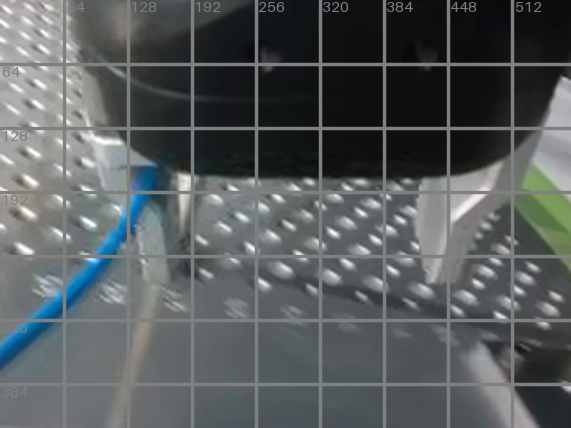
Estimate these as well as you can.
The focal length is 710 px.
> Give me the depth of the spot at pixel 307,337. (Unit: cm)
23.0 cm
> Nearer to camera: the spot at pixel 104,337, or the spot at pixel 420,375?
the spot at pixel 104,337
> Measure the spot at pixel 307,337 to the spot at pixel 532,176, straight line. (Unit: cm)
24.9 cm
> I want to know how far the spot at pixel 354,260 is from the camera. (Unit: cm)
28.0 cm
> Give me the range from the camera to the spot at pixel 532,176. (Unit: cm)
42.8 cm
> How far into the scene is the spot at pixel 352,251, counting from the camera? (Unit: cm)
28.6 cm
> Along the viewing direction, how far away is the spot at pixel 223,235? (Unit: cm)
26.4 cm
